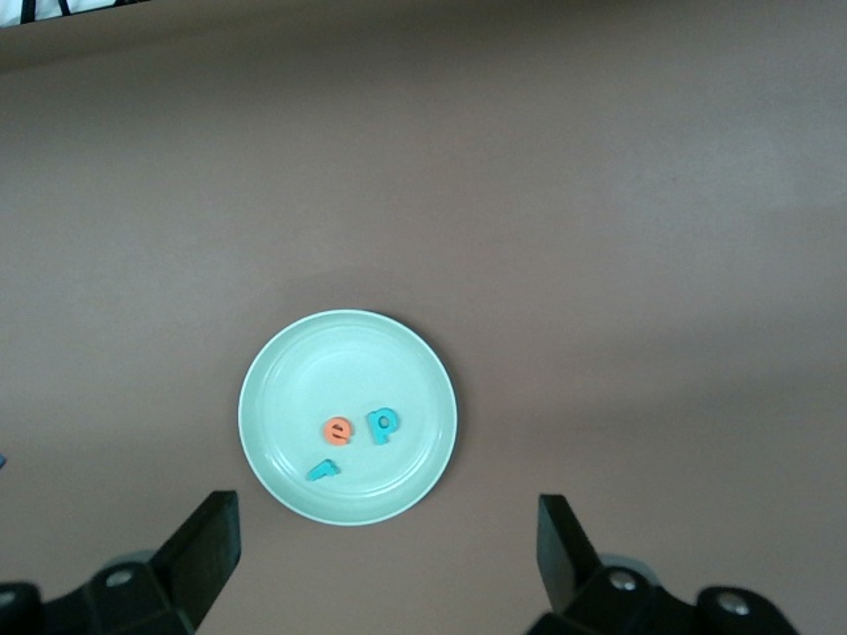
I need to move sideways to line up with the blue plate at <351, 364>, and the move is 2.2 inches to the left.
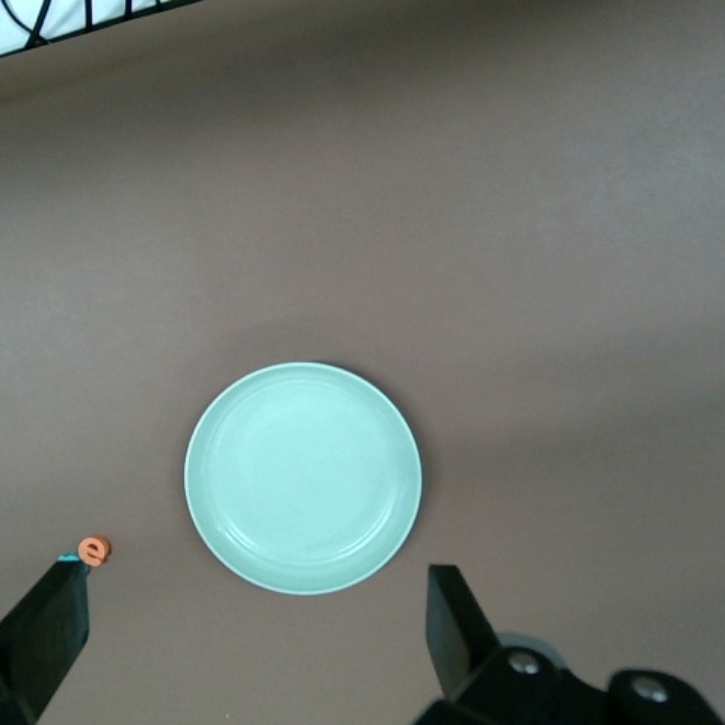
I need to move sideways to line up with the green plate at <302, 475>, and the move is 0.6 inches to the right.
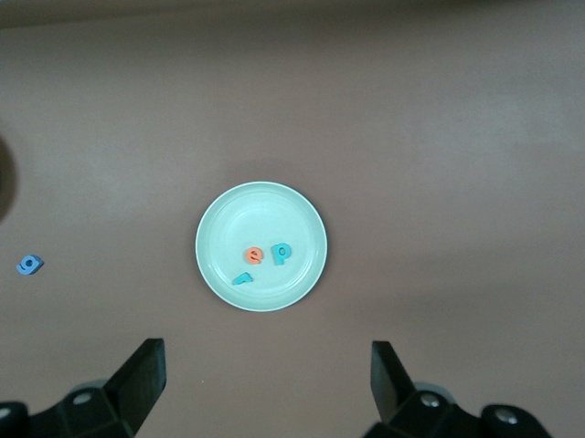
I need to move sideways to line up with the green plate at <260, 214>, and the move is 1.5 inches to the left.
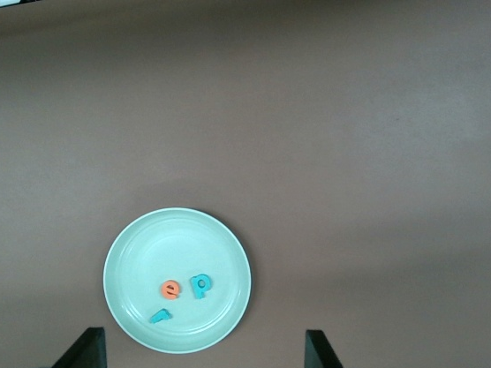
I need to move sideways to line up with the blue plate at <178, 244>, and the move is 2.3 inches to the left.
